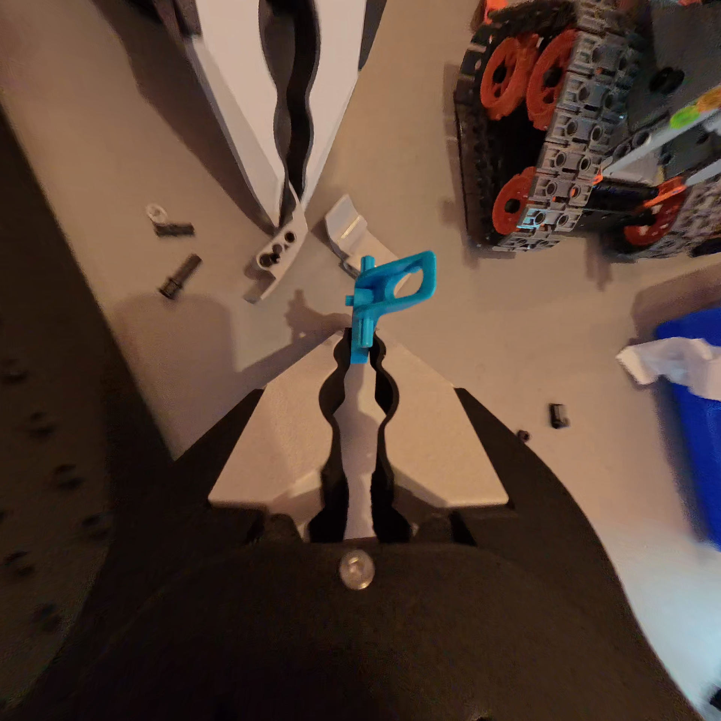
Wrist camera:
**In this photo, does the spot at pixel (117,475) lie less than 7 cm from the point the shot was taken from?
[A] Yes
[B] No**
[B] No

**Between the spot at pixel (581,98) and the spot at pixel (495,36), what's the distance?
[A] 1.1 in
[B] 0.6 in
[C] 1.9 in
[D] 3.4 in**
[D] 3.4 in

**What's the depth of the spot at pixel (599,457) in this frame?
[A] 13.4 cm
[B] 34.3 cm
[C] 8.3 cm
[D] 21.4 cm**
[D] 21.4 cm

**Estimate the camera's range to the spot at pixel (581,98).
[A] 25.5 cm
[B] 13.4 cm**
[B] 13.4 cm

